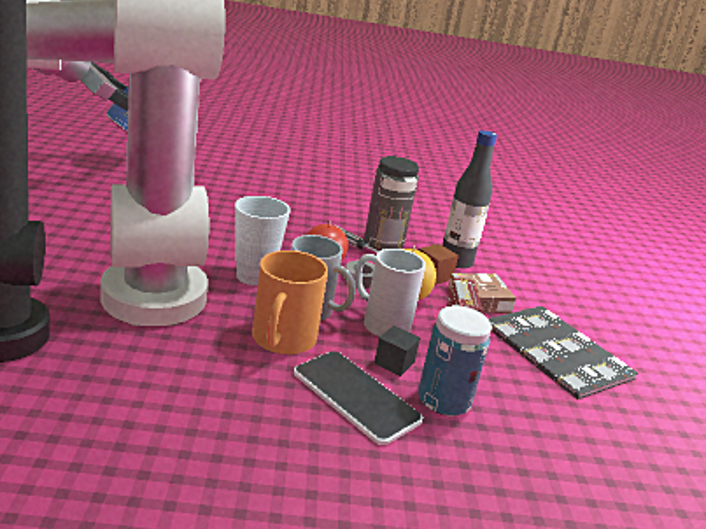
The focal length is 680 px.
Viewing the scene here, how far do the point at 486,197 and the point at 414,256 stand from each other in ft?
0.766

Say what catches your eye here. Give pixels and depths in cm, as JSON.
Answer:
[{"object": "mug", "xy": [391, 289], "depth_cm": 90.4}, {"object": "block", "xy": [396, 351], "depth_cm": 85.7}, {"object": "jar", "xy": [391, 202], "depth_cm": 112.4}]

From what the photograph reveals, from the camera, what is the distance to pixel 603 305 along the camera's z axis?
1128mm

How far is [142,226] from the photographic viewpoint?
819 millimetres

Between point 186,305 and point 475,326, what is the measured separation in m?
0.367

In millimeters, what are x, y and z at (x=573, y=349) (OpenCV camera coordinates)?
(309, 117, 974)

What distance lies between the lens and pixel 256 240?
3.152ft

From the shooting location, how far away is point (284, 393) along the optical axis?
802 mm

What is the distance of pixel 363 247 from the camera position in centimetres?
116.3

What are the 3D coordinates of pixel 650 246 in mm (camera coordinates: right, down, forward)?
(601, -39, 1393)

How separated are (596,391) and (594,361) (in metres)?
0.059

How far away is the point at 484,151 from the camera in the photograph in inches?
42.64

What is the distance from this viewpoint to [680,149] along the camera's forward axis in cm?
216.8

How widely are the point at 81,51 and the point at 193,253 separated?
11.58 inches

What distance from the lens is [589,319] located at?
3.537ft
